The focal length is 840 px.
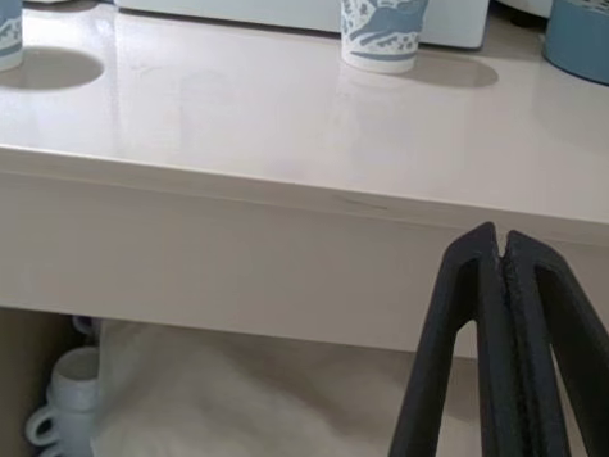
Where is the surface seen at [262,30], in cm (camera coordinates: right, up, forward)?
(-2.8, 14.9, 66.0)

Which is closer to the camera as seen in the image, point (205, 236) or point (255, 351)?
point (205, 236)

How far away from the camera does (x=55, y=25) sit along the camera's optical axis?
0.628 m

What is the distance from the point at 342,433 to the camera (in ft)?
2.355

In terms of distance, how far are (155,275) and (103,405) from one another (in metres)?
0.314

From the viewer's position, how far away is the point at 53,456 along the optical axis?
0.807 metres

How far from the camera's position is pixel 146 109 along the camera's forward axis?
0.510 metres

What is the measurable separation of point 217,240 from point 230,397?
305 millimetres

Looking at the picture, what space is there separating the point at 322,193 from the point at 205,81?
0.502ft

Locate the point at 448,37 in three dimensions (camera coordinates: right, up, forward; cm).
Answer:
(11.2, 14.6, 64.8)

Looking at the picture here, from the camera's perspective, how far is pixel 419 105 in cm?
55.5

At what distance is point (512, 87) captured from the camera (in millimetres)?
597

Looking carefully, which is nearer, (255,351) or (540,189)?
(540,189)

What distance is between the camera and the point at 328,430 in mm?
721

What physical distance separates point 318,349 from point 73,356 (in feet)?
0.735

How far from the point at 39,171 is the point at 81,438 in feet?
1.316

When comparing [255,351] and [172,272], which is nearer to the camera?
[172,272]

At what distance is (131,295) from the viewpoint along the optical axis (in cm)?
49.9

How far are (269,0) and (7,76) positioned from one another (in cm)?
20.2

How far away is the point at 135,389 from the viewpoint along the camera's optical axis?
2.479 feet

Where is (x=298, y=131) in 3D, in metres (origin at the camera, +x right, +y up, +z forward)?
(-0.001, 0.056, 0.501)
